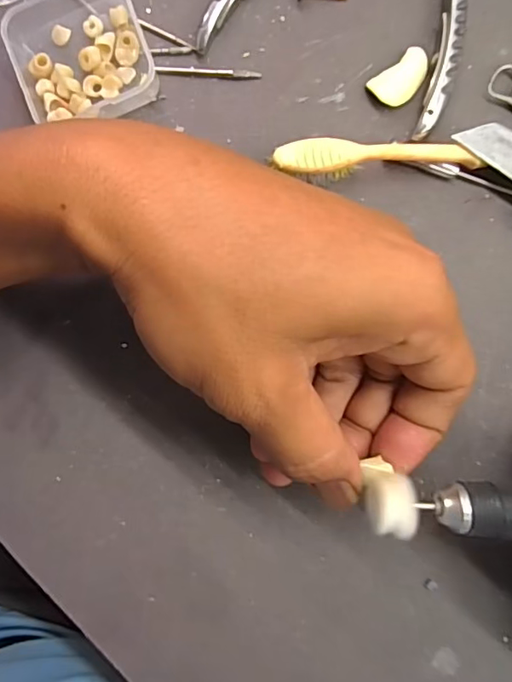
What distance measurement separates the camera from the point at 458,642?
0.21 meters

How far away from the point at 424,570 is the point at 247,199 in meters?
0.16

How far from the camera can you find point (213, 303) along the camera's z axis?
0.435 ft

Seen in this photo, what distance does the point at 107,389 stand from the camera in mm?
213

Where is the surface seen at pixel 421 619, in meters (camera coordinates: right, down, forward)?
(0.062, 0.105, 0.215)

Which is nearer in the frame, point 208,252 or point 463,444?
point 208,252

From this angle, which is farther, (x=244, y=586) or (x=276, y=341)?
(x=244, y=586)

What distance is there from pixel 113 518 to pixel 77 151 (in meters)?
0.15

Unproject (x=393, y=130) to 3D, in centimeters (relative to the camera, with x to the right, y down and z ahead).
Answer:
(5.8, -9.0, 21.5)

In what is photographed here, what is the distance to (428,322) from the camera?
150 mm

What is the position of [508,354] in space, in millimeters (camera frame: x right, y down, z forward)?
(100, 4, 216)

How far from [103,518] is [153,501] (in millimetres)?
22

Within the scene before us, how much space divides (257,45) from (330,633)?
24.4cm

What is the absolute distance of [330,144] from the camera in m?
0.20

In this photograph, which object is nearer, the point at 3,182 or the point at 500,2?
the point at 3,182

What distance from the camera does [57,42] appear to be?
20.7cm

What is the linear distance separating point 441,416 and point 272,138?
0.13 metres

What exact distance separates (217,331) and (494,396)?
13.3 cm

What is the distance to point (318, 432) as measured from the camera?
163mm

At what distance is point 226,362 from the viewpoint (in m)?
0.14

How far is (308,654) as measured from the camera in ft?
0.70
